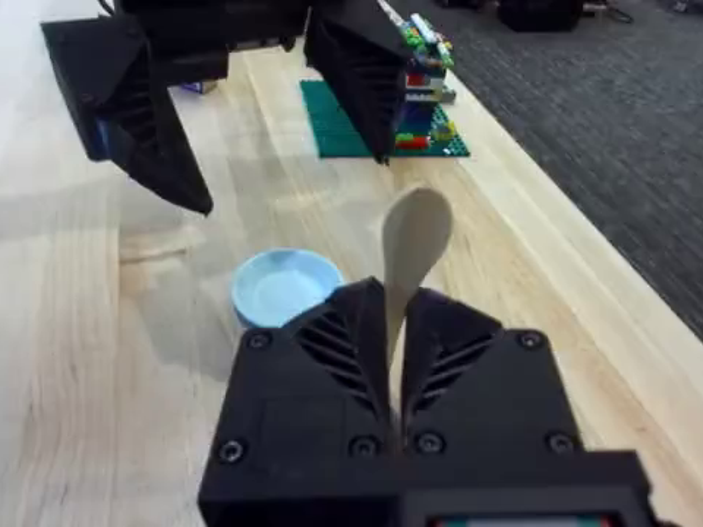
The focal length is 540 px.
The scene depth at the spot at (147, 445) is 30.0 centimeters.
The camera is separated from the spot at (372, 450) by 11.1 centimeters.
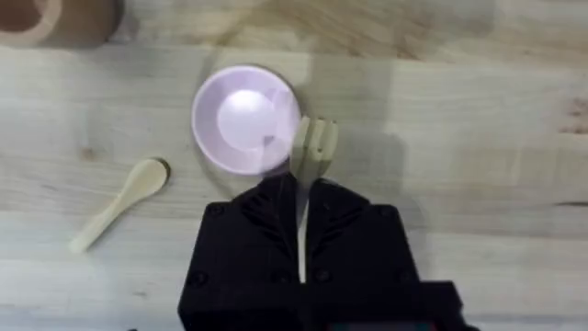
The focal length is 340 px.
The scene depth at the spot at (552, 15) is 23.7 centimeters.
The camera is separated from the spot at (186, 30) by 23.5 centimeters.
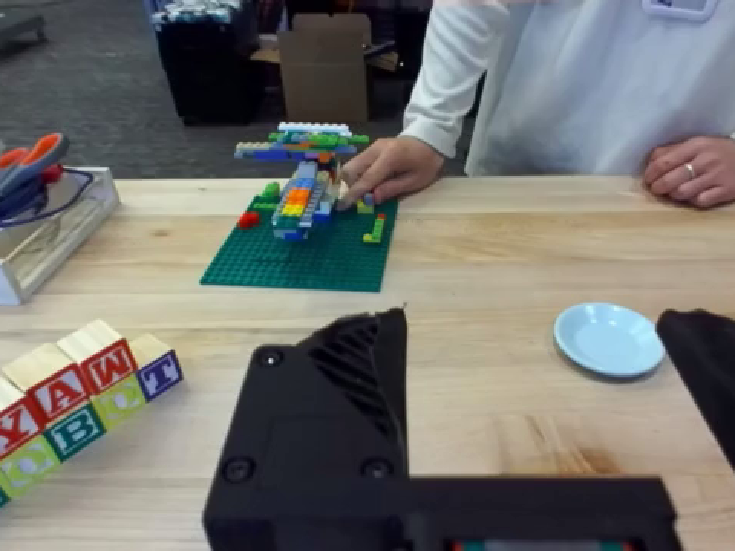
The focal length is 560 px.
The scene depth at the spot at (267, 81) is 358.9 centimeters.
The camera is separated from the spot at (646, 389) by 37.7 centimeters.
